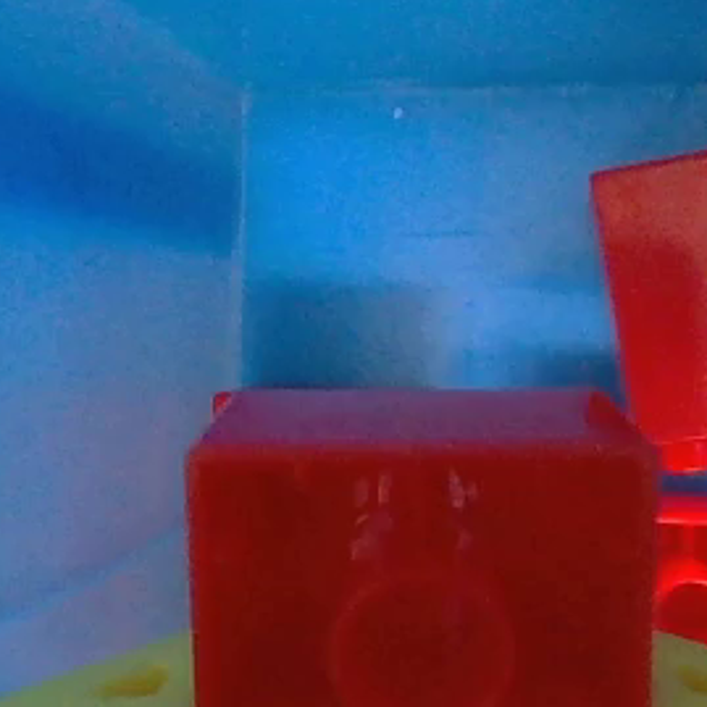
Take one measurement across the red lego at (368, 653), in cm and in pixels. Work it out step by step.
True size ≈ 3.0 cm
Edge pixels: (195, 653), (650, 653)
Size in the image = 650 - 195 = 455 px
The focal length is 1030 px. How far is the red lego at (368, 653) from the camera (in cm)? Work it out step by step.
Depth = focal length · true size / size in the image = 1030 · 3.0 / 455 = 6.8 cm
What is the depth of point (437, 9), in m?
0.134
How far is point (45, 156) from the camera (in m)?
0.119
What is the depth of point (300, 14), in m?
0.137
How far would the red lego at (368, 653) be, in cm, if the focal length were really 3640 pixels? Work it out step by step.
Depth = focal length · true size / size in the image = 3640 · 3.0 / 455 = 24.0 cm
